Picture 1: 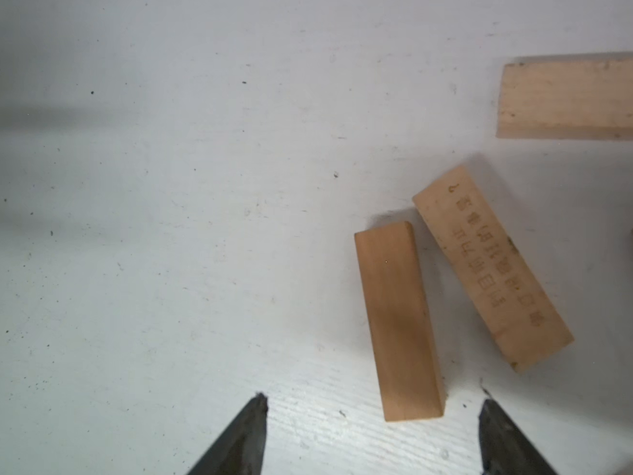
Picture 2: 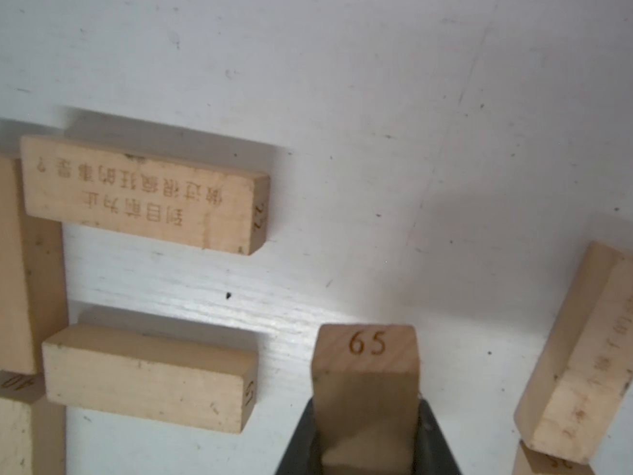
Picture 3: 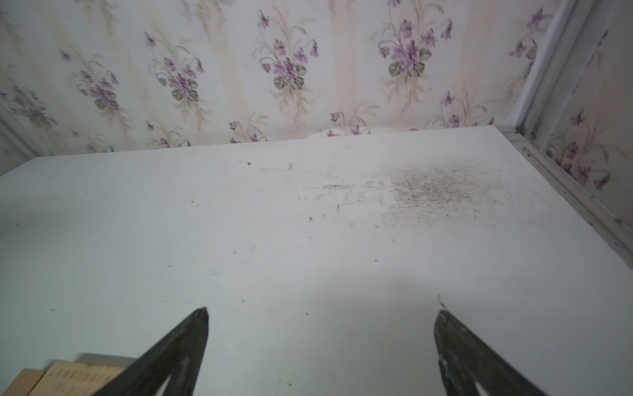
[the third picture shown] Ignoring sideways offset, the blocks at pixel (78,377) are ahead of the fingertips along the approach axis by 1.6 inches.
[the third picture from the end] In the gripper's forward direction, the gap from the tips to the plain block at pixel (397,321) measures 1.7 inches.
